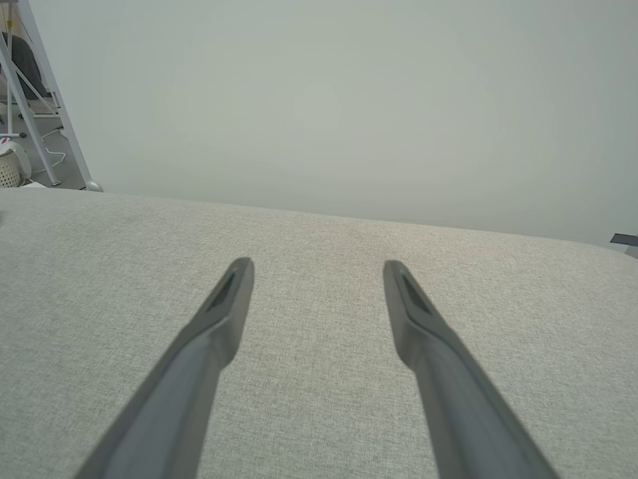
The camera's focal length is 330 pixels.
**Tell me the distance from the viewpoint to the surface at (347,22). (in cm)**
Roughly 47.0 cm.

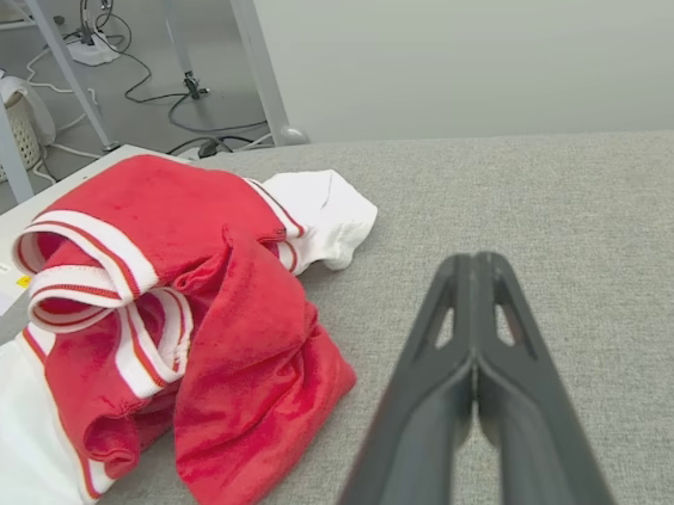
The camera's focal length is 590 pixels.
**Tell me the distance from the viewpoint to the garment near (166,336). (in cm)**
Roughly 26.1 cm.

